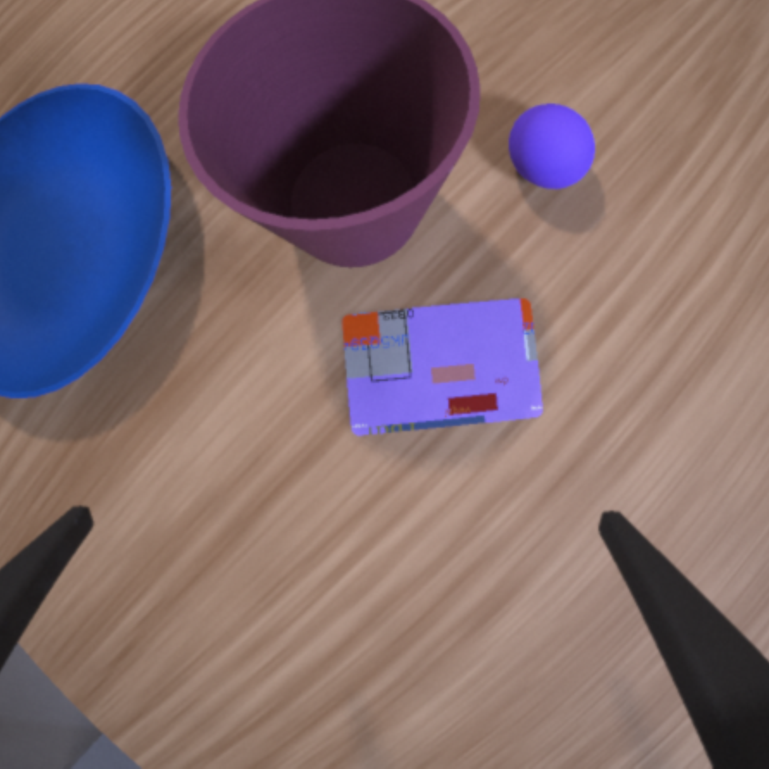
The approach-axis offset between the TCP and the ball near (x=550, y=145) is 14.0 cm.
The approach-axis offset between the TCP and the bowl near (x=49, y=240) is 16.8 cm.
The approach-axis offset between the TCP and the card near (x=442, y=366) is 13.7 cm.
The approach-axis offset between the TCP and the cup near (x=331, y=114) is 15.7 cm.
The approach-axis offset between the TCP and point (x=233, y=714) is 6.7 cm.
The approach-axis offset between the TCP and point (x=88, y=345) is 13.2 cm.
